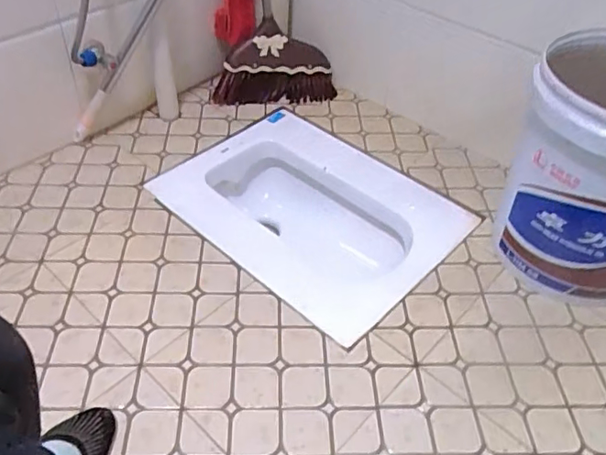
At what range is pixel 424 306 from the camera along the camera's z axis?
992 millimetres

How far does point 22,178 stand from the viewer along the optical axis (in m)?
1.204

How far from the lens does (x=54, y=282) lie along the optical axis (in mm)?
996

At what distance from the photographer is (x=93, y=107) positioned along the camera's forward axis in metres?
1.387

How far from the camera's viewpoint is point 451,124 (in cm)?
179.5

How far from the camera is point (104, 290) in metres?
0.990

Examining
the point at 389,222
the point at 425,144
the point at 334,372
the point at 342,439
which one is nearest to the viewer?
the point at 342,439

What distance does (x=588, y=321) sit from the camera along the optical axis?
3.206 ft

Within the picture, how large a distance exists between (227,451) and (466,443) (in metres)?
0.337

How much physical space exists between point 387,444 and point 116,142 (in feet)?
3.061

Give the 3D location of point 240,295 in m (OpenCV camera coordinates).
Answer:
(-0.112, 0.121, 0.998)

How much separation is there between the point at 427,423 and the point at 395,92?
1.333m

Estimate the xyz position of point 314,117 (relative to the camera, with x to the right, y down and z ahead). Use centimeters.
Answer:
(2.9, -28.7, 145.8)

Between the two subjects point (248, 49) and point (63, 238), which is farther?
point (248, 49)

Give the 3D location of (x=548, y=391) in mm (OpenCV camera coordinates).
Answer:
(379, 253, 888)

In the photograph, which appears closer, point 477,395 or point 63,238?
point 477,395

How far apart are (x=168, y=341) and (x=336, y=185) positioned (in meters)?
0.573

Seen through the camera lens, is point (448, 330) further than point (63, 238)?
No

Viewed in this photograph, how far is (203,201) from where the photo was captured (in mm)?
1354

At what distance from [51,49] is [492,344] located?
3.659ft

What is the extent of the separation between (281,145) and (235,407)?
2.312ft

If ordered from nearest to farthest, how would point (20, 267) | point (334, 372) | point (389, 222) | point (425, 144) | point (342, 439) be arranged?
point (342, 439) → point (334, 372) → point (20, 267) → point (389, 222) → point (425, 144)

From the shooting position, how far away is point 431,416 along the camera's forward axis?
0.840m
